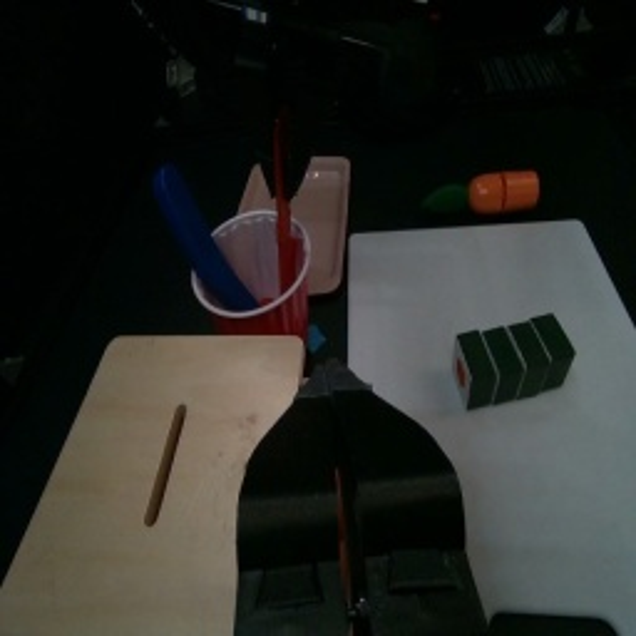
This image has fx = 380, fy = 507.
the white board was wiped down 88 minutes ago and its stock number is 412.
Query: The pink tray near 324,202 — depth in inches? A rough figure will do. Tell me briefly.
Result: 22 inches, roughly.
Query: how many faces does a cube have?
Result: six
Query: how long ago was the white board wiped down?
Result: 88 minutes ago
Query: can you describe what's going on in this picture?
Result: a dark gripper reaches over a dim table with a wooden board, a white board holding a row of green and white pieces, a cup with blue and red utensils in it, a pinkish tray and a toy carrot.
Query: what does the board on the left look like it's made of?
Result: light wood
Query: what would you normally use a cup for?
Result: holding drinks
